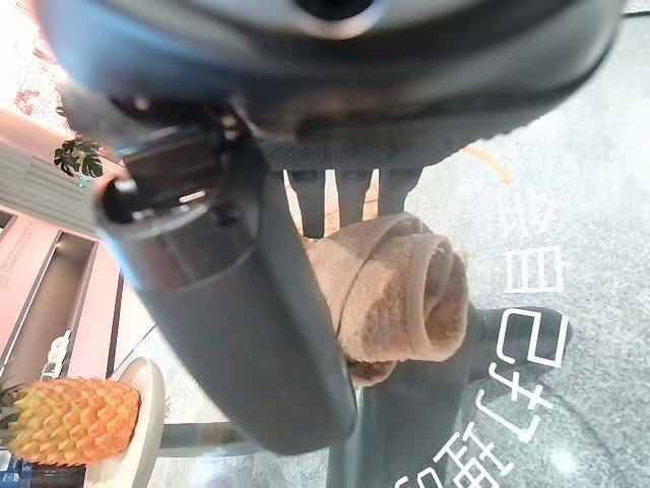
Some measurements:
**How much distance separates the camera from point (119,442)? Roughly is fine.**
about 11 inches

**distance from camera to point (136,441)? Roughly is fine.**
about 11 inches

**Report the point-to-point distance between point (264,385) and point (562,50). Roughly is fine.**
about 3 inches

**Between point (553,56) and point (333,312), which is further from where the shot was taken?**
point (333,312)

